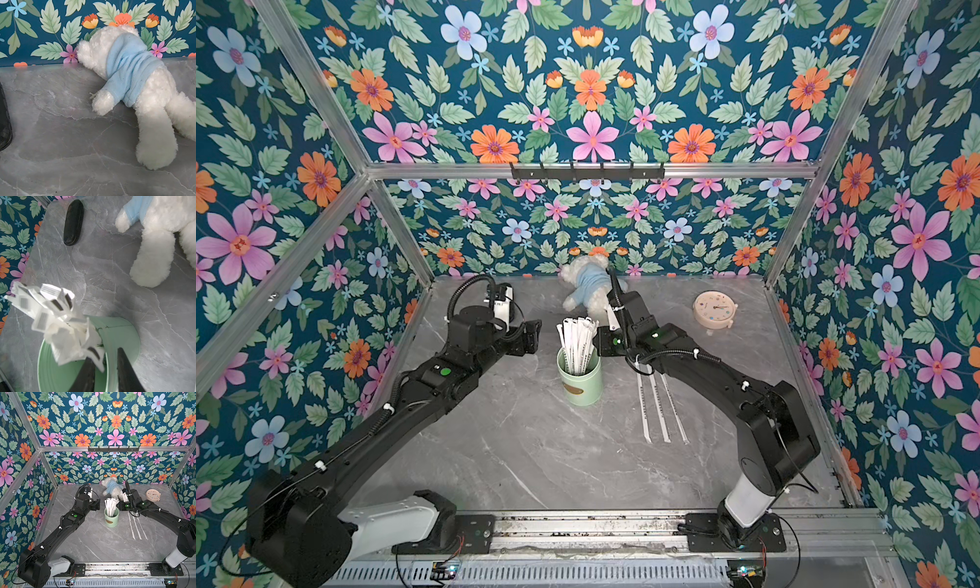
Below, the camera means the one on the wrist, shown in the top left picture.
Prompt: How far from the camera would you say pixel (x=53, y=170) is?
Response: around 34.7 centimeters

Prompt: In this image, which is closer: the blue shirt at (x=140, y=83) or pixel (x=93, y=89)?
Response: the blue shirt at (x=140, y=83)

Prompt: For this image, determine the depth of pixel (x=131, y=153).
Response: around 37.7 centimeters

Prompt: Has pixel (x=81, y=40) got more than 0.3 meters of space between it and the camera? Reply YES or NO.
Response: YES

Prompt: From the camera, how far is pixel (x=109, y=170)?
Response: around 35.4 centimeters

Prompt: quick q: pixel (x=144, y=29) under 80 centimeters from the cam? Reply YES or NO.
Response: YES

